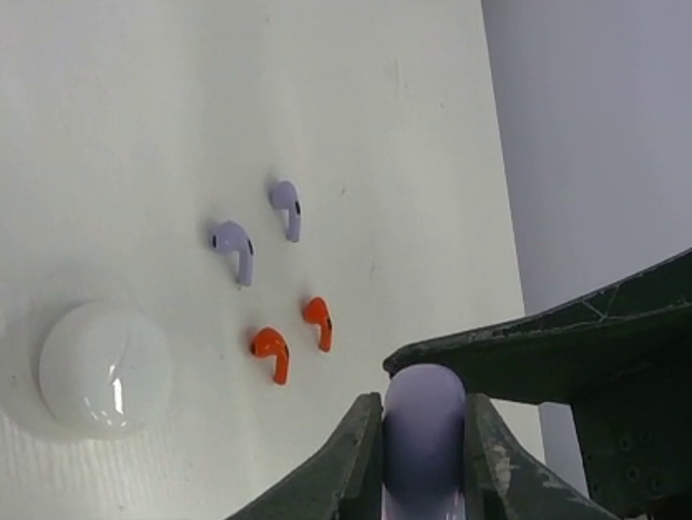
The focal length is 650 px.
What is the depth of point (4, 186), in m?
0.21
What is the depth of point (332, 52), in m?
0.42
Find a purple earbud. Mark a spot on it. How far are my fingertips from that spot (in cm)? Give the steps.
Where the fingertips would meet: at (423, 404), depth ~ 14.9 cm
Purple earbud: at (229, 238), depth ~ 30.1 cm
Forward = object depth - fingertip depth = 30.1 - 14.9 = 15.2 cm
Right of the fingertips ~ -9.2 cm
Down from the fingertips ~ -5.7 cm
Distance = sqrt(forward**2 + right**2 + down**2) = sqrt(15.2**2 + (-9.2)**2 + (-5.7)**2) = 18.7 cm
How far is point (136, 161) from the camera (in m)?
0.27
